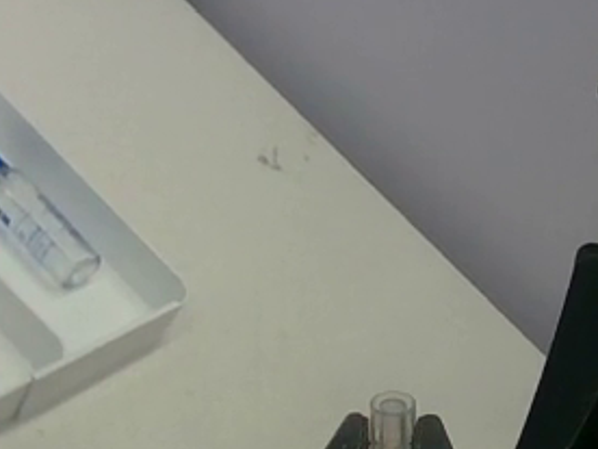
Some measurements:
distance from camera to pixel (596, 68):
75.8 centimeters
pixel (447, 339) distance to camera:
75.4 centimeters
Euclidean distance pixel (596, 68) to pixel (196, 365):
44.8 centimeters
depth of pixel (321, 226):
78.1 centimeters
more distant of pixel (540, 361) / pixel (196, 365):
pixel (540, 361)
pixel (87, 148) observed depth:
70.2 centimeters
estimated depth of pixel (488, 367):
75.4 centimeters
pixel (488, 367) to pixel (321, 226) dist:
20.0 centimeters
